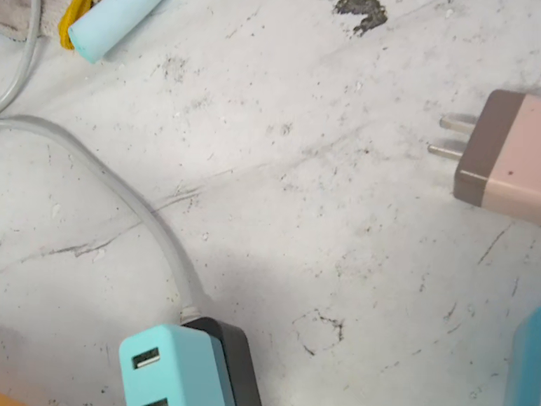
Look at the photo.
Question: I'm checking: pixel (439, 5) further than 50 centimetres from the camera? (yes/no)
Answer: No

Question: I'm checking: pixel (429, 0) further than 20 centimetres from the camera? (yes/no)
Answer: Yes

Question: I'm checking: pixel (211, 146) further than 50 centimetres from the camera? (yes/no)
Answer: No

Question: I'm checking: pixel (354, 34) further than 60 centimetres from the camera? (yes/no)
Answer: No

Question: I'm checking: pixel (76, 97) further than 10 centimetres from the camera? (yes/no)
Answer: Yes

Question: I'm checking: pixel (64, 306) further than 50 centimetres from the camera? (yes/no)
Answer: No

